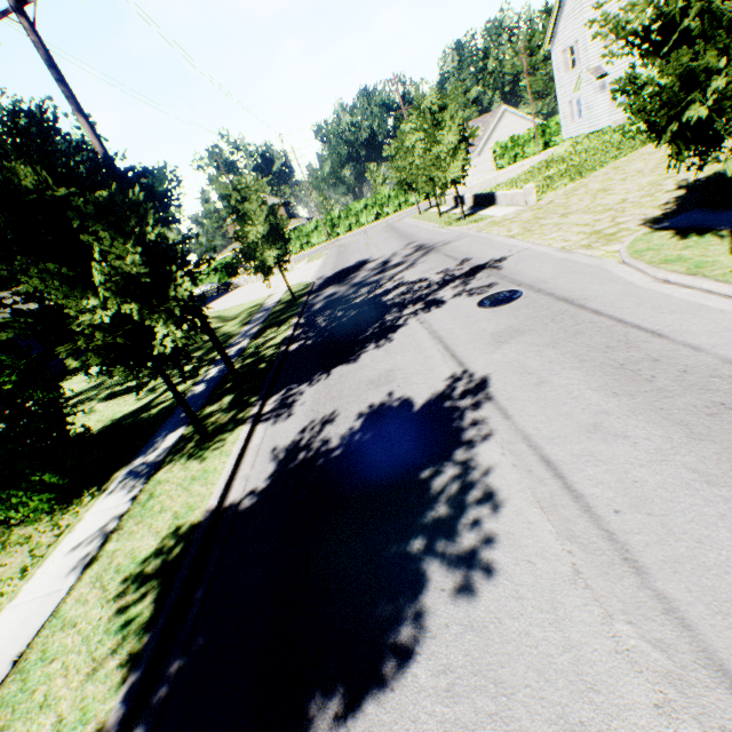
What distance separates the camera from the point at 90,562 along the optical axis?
5742 millimetres

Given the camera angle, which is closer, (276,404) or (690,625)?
(690,625)

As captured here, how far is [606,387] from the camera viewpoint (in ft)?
16.5

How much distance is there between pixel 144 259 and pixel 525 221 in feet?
49.1

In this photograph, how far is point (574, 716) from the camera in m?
2.41

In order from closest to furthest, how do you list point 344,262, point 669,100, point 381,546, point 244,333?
point 381,546 < point 669,100 < point 244,333 < point 344,262

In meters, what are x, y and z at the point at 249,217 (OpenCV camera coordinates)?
(-5.37, -6.85, 16.94)

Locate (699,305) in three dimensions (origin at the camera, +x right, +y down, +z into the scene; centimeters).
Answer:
(538, -97, 590)

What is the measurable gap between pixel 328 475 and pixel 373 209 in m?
50.8

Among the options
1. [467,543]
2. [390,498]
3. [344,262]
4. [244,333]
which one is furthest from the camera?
[344,262]

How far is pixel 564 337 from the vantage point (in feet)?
21.4

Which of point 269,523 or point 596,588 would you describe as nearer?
point 596,588

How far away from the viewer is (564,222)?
43.4 ft

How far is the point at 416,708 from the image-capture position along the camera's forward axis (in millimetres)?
2750

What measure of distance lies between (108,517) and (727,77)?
1211 centimetres

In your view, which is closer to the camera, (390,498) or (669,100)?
(390,498)

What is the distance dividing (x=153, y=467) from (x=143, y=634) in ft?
14.5

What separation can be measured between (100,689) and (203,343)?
54.2 feet

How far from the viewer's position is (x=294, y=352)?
1182cm

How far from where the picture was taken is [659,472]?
12.0 feet

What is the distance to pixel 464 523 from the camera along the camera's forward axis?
157 inches

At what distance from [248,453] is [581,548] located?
5.73 m

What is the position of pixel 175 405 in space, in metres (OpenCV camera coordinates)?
(-5.83, 1.21, 11.21)
